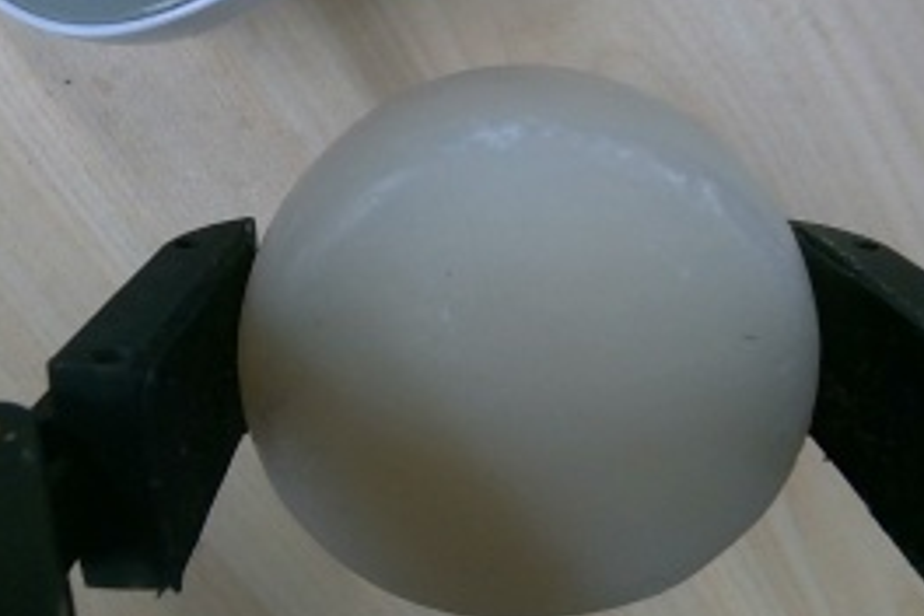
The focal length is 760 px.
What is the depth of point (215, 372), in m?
0.081
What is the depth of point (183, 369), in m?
0.073
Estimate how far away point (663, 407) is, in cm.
7.9
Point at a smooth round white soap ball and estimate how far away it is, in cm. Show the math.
Pixel: (530, 316)
Opposite edges: (243, 343), (817, 343)
Size in the image = 817 - 243 = 574 px
True size ≈ 6.2 cm
Distance from the camera = focal length · true size / size in the image = 760 · 6.2 / 574 = 8.2 cm
